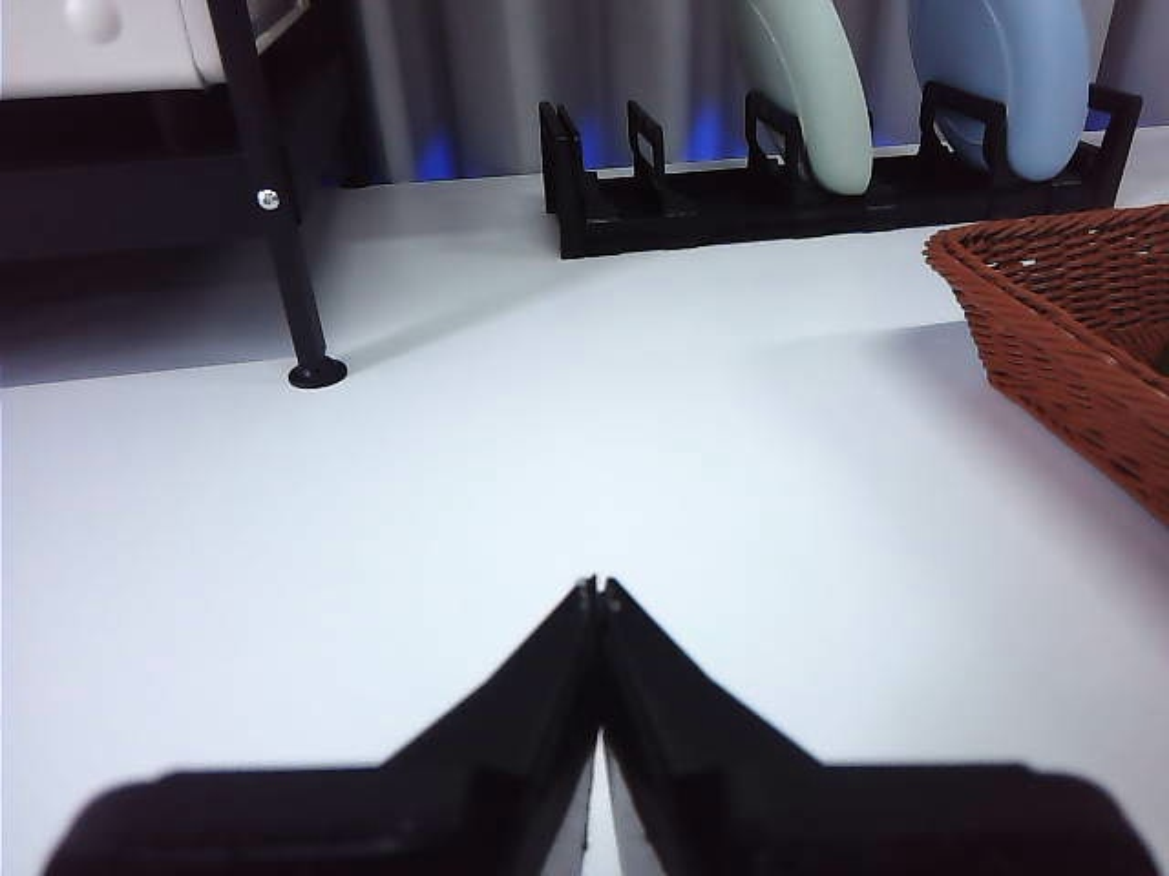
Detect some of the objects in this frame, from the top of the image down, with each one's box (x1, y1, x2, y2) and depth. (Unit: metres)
1. gray curtain: [360, 0, 1169, 181], 0.728 m
2. light blue plate: [910, 0, 1090, 181], 0.523 m
3. black metal rack: [0, 0, 351, 389], 0.358 m
4. black metal rack: [539, 82, 1142, 259], 0.604 m
5. brown wicker basket: [926, 204, 1169, 524], 0.395 m

